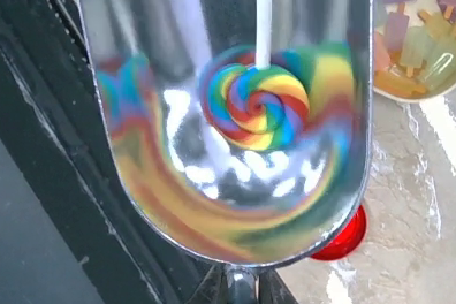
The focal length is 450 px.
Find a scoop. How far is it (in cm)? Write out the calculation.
Pixel: (247, 198)
Edge pixels: (100, 100), (370, 100)
Apparent span = 370 − 100 = 270 px
True span ≈ 5.7 cm
Depth = focal length × true span / apparent span = 450 × 5.7 / 270 = 9.5 cm
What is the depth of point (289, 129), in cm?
9.9
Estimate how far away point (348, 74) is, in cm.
9.4
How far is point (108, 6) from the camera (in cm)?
8.9
